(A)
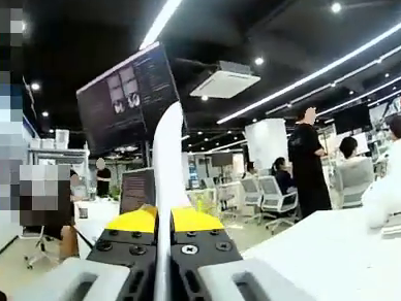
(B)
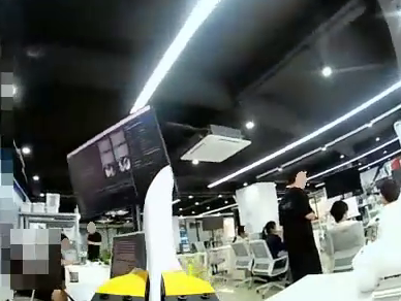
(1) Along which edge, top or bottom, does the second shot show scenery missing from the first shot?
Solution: top
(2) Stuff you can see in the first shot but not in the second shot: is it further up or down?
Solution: down
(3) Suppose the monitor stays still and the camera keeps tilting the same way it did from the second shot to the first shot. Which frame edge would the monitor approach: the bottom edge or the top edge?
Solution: the top edge
